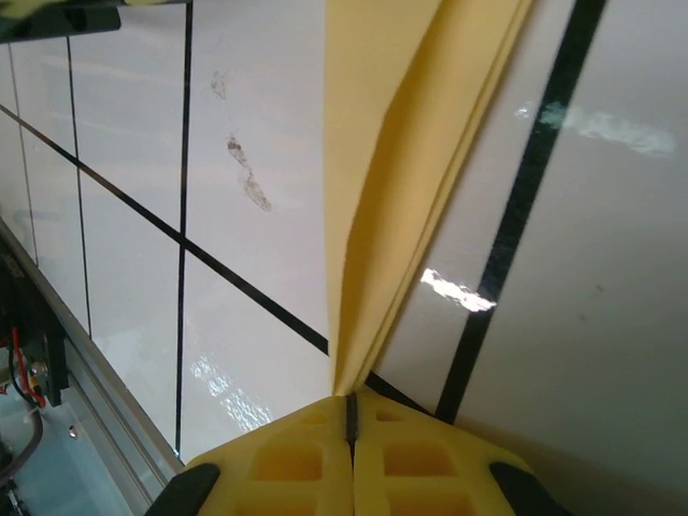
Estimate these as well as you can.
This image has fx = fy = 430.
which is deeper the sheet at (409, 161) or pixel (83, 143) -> pixel (83, 143)
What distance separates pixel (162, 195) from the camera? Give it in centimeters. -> 14
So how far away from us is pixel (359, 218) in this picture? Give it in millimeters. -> 85
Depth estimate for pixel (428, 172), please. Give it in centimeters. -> 7
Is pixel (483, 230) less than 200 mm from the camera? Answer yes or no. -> yes
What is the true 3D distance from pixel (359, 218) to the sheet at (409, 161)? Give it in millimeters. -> 16
